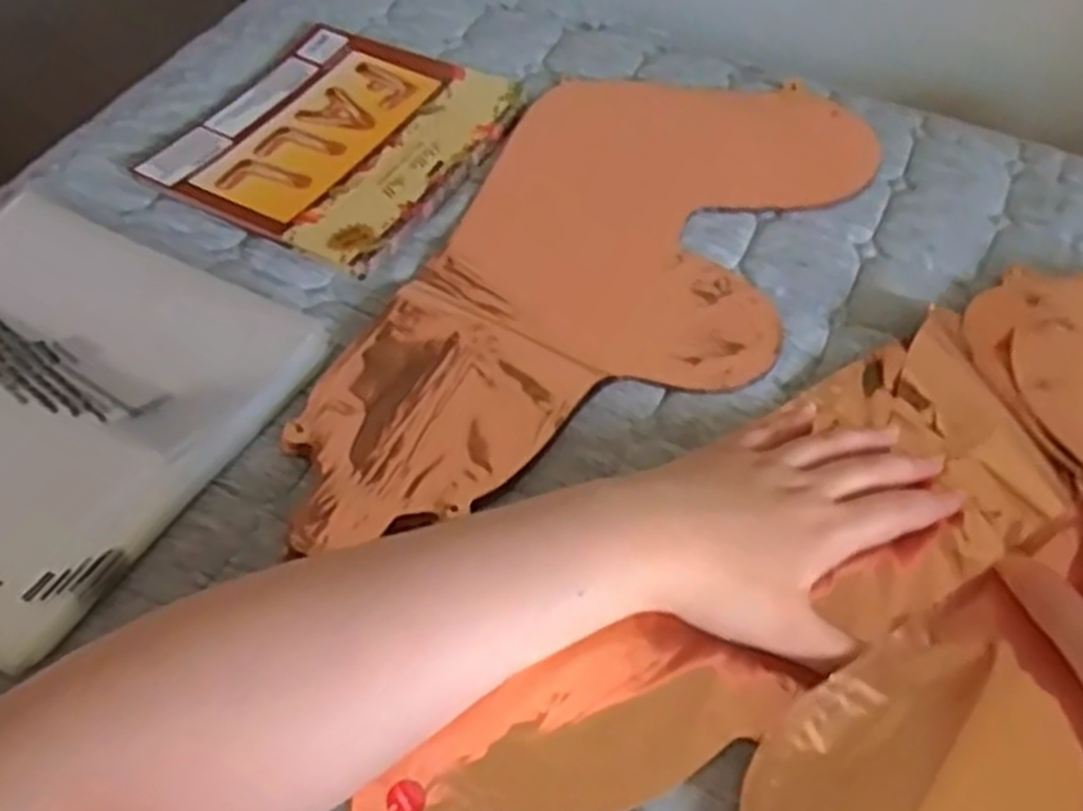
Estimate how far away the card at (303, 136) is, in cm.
59.9
